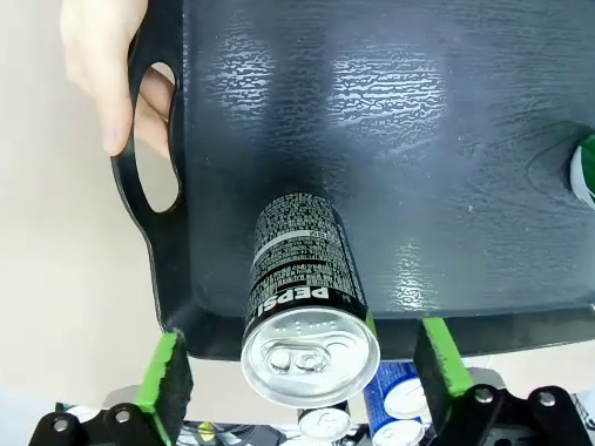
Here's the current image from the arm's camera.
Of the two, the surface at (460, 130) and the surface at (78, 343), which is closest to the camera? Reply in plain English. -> It's the surface at (460, 130).
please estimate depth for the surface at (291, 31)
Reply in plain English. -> 0.262 m or so.
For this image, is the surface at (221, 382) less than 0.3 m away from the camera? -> no
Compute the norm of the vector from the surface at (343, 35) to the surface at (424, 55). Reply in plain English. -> Roughly 0.059 m in a straight line.
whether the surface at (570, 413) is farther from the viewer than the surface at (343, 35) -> no
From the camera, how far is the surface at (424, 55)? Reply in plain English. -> It's roughly 0.272 m from the lens.
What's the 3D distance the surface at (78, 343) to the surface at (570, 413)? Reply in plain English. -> It comes to 0.549 m.
